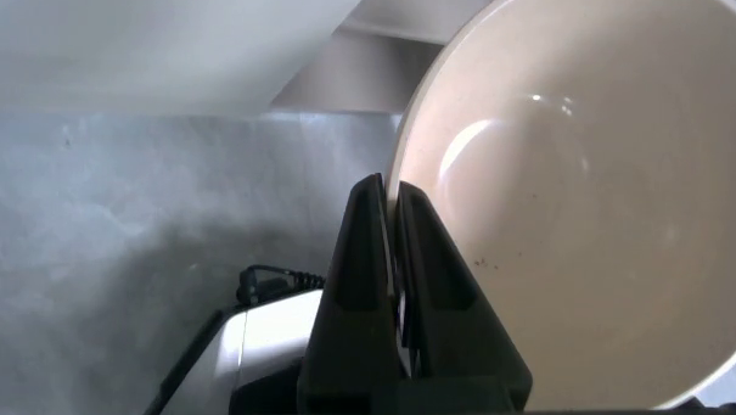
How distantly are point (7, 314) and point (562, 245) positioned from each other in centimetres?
76.3

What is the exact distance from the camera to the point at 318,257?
0.841 m

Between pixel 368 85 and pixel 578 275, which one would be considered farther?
pixel 368 85

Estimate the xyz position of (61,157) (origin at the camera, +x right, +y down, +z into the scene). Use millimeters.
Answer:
(-498, -81, 620)

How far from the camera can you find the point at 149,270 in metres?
0.677

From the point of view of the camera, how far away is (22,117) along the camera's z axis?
1.933 ft

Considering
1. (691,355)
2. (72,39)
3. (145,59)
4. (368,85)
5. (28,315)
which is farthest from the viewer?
(368,85)

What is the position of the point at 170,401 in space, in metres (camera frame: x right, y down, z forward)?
(-0.254, 0.249, 0.494)

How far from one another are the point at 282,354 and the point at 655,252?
50.2cm

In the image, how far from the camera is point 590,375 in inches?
5.61

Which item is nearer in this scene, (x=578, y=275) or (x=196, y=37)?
(x=578, y=275)

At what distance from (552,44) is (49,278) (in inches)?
29.71

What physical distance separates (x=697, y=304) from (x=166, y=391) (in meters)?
0.564

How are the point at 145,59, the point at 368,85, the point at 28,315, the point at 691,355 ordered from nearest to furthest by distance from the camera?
1. the point at 691,355
2. the point at 145,59
3. the point at 28,315
4. the point at 368,85

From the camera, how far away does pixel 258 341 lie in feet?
1.763

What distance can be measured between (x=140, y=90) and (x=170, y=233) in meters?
0.309

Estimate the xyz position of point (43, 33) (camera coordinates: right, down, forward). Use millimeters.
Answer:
(-271, -145, 318)

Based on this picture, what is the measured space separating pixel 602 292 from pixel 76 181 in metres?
0.746

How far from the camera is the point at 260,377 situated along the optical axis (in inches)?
21.25

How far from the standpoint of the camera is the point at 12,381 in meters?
0.571

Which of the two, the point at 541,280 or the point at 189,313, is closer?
the point at 541,280

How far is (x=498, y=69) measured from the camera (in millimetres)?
141

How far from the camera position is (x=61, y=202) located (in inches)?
24.32
